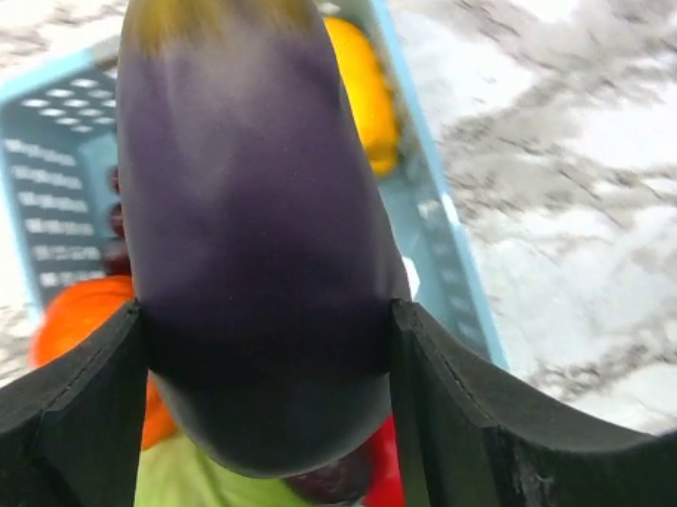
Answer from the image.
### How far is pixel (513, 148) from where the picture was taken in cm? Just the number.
34.5

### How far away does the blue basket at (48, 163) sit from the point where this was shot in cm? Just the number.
32.1

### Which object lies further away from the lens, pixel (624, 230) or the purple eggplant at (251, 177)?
pixel (624, 230)

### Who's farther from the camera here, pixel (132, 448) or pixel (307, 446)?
pixel (307, 446)

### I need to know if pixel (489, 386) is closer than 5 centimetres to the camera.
No

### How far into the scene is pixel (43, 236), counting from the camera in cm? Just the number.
29.8

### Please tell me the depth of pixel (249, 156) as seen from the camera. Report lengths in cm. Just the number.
11.0

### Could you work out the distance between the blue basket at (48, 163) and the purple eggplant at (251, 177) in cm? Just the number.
26.0

